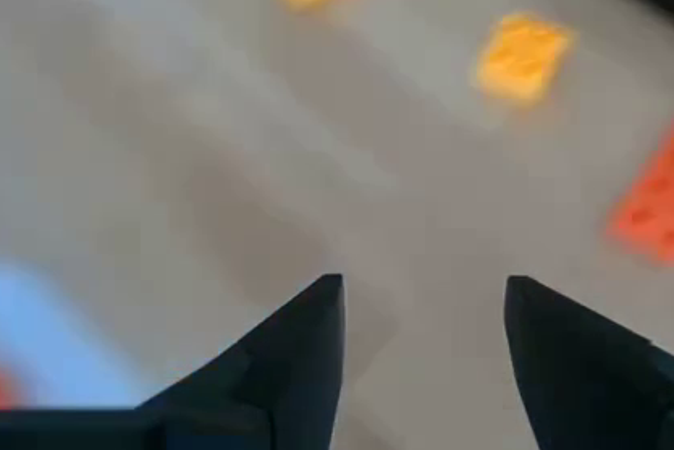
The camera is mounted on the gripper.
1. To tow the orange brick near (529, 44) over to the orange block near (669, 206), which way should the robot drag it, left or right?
Right.
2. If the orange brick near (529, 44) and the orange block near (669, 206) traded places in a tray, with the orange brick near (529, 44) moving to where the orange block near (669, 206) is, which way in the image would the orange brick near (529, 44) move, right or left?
Right.
